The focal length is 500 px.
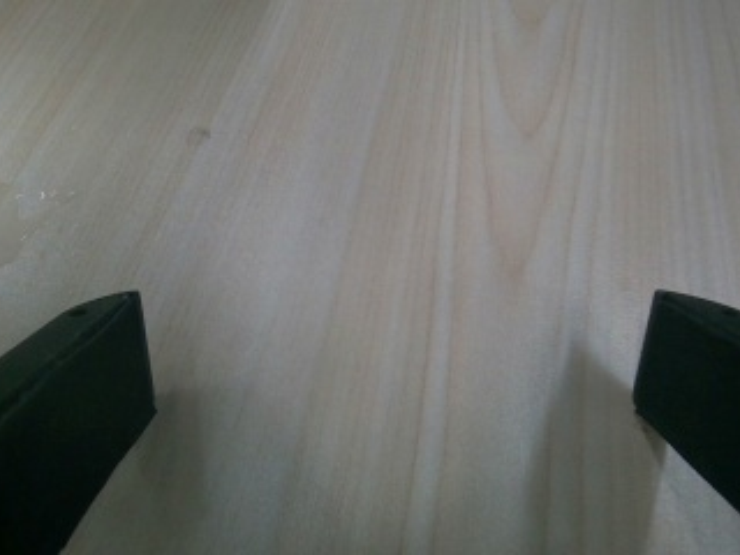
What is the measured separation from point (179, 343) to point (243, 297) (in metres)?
0.016

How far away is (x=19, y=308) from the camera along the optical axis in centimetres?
10.1

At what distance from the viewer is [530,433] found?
0.096 meters

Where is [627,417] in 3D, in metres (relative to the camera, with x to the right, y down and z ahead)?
(0.049, 0.027, 0.099)

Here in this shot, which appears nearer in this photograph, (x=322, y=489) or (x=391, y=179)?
(x=322, y=489)

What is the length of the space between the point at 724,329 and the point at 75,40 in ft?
0.547

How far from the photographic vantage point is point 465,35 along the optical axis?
5.78 inches

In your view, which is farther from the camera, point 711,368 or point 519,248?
point 519,248

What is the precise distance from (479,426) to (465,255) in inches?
1.46

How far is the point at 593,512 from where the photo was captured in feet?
0.297

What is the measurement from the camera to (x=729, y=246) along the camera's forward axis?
118 millimetres

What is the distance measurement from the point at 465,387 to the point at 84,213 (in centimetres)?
9.3

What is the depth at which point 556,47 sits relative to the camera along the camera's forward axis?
14.6 cm

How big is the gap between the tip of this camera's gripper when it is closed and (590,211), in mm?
54

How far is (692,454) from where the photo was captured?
7.7cm

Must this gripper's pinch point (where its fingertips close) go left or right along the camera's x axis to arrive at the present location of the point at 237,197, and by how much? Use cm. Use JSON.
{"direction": "left", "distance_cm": 3.5}

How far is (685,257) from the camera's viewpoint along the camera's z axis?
11.6 cm

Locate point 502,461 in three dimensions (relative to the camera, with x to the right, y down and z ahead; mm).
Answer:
(24, 34, 94)

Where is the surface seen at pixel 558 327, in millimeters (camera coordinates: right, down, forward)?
(39, 10, 106)

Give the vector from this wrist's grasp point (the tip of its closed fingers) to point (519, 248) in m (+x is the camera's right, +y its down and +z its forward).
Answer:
(0.030, -0.014, 0.001)

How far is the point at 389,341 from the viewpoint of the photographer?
4.05 inches

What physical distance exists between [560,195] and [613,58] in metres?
0.053

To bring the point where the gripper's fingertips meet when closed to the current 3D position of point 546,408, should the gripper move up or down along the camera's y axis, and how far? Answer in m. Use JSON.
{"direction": "down", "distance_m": 0.018}

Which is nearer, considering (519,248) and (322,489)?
(322,489)

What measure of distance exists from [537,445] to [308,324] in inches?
1.95
